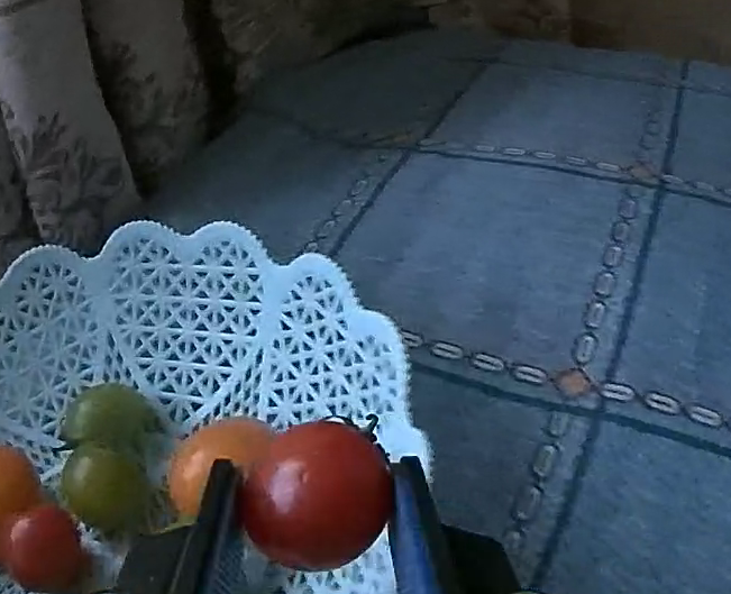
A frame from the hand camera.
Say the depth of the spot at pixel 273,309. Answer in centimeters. 23.1 centimeters
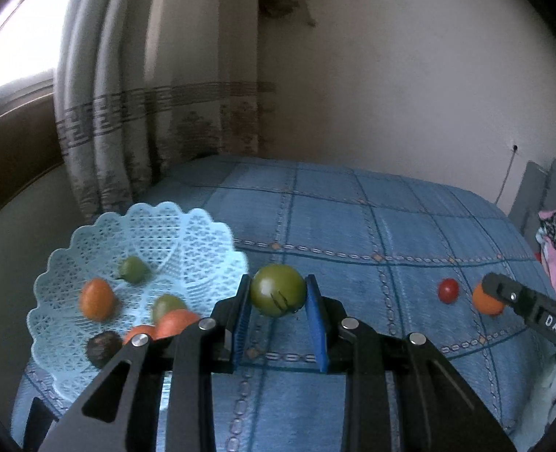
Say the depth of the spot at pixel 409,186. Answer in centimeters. 43.8 centimeters
